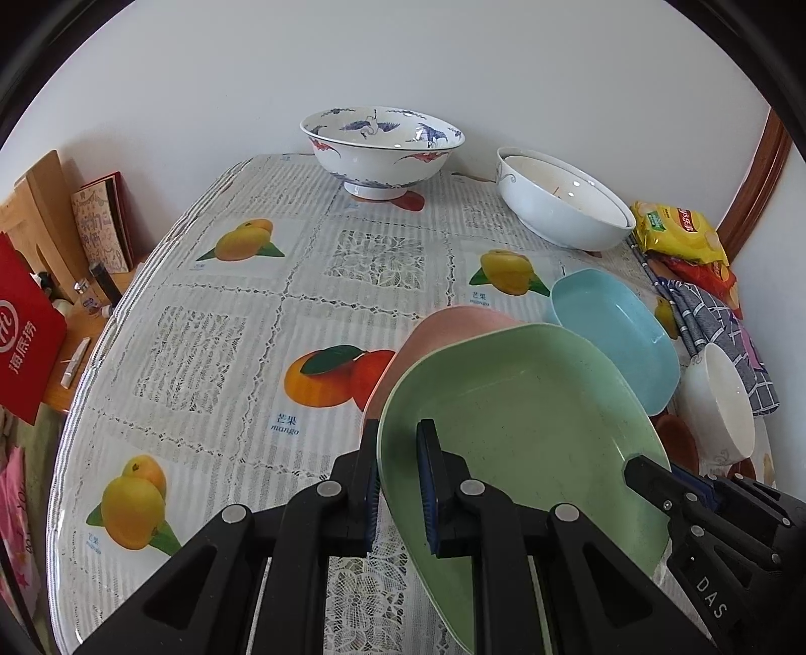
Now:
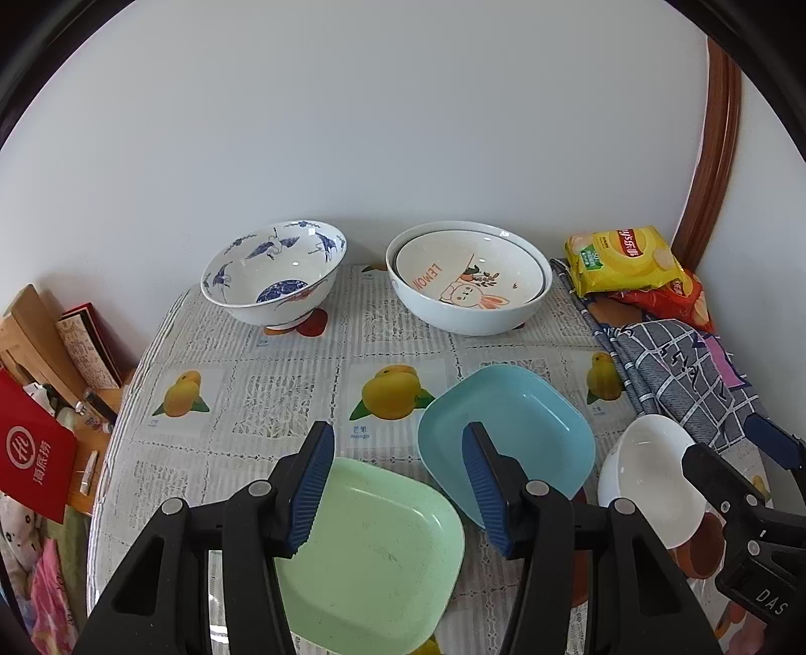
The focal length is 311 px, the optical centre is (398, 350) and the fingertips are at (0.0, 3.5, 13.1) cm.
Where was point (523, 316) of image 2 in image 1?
[613, 241]
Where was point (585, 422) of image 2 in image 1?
[668, 339]
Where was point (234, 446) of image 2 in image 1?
[323, 290]
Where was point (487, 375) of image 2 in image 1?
[591, 277]
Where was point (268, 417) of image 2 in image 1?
[371, 265]
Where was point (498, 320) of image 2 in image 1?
[597, 234]
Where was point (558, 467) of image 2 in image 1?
[649, 376]
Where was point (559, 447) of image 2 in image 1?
[646, 358]
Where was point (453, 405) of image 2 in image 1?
[566, 293]
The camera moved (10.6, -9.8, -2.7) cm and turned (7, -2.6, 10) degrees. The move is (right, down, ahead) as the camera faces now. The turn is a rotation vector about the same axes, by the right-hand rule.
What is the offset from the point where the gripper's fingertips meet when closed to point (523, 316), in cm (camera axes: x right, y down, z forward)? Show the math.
Match in image 1: (613, 241)
Lens distortion: too large to triangulate
Estimated depth ≈ 30.3 cm
Right of the camera ≈ 13.0 cm
Down from the camera ≈ -3.6 cm
Offset = (right, down, depth) - fingertips = (13.0, -3.6, 30.3) - (0.0, 3.5, 13.1) = (13.0, -7.1, 17.2) cm
If I closed now, would that point be between the fingertips? no
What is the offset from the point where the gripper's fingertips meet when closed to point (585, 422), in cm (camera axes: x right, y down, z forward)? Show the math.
Match in image 1: (668, 339)
Lens distortion: too large to triangulate
Estimated depth ≈ 23.9 cm
Right of the camera ≈ 16.9 cm
Down from the camera ≈ 6.5 cm
Offset = (right, down, depth) - fingertips = (16.9, 6.5, 23.9) - (0.0, 3.5, 13.1) = (16.9, 3.0, 10.8) cm
If I closed now, would that point be between the fingertips? no
